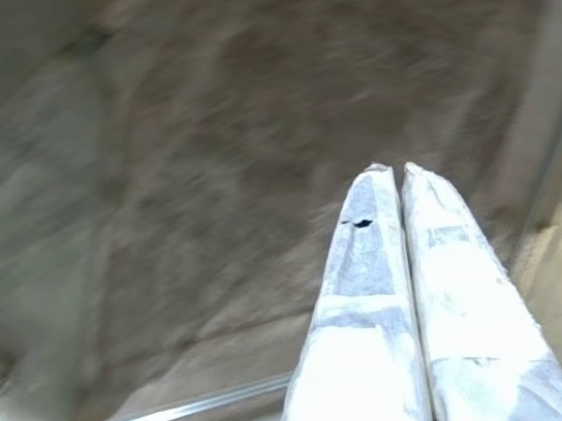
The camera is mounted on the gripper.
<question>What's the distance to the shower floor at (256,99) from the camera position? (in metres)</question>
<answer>1.071 m from the camera.</answer>
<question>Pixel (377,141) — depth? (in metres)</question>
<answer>1.014 m or so.</answer>
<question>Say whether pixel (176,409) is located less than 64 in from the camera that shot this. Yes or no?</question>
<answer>Yes</answer>
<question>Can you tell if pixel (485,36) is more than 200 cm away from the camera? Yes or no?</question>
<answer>No</answer>
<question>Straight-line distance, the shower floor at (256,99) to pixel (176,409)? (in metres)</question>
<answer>That's roughly 0.493 m.</answer>
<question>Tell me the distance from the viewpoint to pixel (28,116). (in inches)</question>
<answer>The camera is 42.5 in from pixel (28,116).</answer>
